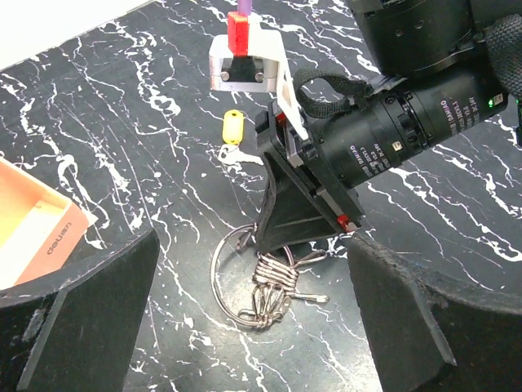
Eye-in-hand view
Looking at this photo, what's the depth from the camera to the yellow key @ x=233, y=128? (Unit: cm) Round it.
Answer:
About 36 cm.
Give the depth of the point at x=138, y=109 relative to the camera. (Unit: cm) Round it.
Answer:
About 38 cm.
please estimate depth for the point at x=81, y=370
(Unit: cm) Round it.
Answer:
About 8 cm.
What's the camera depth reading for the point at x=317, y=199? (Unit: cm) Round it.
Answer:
About 22 cm.
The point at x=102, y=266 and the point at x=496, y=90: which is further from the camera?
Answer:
The point at x=496, y=90.
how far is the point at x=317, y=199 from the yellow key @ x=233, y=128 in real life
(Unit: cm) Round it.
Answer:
About 18 cm.
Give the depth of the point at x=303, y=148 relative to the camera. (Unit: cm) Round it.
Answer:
About 19 cm.
